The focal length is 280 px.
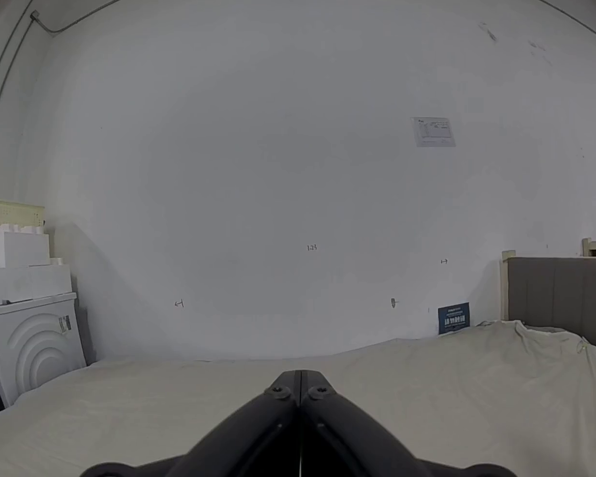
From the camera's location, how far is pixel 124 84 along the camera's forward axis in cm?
129.3

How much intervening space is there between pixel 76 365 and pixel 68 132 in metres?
1.414

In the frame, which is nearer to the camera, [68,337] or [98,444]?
[98,444]

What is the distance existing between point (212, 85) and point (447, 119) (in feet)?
4.008

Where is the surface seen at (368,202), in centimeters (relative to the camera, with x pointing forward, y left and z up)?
(119.0, -31.1, 16.1)

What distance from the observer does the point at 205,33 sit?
1.287 m

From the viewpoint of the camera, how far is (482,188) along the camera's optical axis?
3.850 feet

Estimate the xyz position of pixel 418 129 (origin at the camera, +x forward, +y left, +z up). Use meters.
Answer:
(1.204, -0.587, 0.544)

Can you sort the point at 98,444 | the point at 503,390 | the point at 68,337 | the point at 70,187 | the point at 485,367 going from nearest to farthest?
the point at 98,444
the point at 503,390
the point at 485,367
the point at 68,337
the point at 70,187

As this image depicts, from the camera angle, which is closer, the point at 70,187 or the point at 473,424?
the point at 473,424

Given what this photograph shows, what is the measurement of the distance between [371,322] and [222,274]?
0.695 meters

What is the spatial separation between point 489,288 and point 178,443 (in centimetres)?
142.3

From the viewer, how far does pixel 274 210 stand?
120.2 centimetres

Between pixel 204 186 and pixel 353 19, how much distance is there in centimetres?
128.4

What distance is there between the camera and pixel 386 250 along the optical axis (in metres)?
1.173

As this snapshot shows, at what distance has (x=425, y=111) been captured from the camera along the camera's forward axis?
120.8 centimetres

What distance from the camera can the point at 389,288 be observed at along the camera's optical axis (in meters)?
1.160

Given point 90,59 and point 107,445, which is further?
point 90,59

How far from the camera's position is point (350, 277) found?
1.170 meters

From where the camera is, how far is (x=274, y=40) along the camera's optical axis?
4.135 feet

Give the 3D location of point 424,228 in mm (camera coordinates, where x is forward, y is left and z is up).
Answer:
(1173, -578, 51)

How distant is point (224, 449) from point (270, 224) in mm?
1153

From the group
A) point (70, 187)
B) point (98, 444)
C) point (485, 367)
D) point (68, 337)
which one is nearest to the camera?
point (98, 444)
